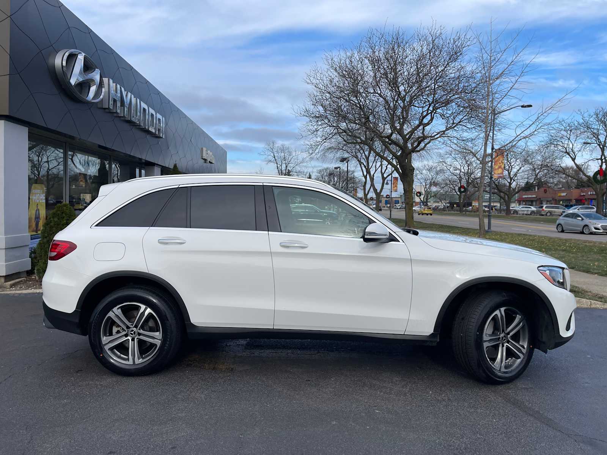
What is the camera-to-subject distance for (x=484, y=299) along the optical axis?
371 cm

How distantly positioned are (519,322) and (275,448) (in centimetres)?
240

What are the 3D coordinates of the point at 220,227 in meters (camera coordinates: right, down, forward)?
(-0.75, 0.00, 3.86)

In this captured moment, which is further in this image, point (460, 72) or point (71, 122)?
point (460, 72)

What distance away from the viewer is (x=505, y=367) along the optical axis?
381cm

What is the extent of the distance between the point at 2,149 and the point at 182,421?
287 inches

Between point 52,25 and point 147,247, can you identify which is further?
point 52,25

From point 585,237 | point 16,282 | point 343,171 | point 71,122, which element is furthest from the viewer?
point 343,171

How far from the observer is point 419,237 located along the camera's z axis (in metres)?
3.84

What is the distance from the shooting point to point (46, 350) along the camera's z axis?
4.58 metres

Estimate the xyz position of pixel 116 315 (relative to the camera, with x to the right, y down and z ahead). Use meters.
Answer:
(-1.67, 0.78, 3.79)

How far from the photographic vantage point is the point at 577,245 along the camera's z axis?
1652 cm

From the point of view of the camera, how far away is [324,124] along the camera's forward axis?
70.0ft

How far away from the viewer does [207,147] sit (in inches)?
1162

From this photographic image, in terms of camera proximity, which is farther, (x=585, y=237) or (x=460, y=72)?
(x=585, y=237)

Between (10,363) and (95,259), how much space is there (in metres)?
1.54

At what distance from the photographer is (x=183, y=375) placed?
12.9ft

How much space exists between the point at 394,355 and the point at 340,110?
55.8ft

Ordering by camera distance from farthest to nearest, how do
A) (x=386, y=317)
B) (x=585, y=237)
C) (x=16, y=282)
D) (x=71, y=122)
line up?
(x=585, y=237) > (x=71, y=122) > (x=16, y=282) > (x=386, y=317)

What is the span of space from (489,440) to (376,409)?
82cm

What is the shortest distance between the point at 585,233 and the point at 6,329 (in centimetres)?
2879

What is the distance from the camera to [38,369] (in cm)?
404

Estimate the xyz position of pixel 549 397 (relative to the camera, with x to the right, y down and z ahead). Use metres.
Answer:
(2.08, 1.44, 3.60)
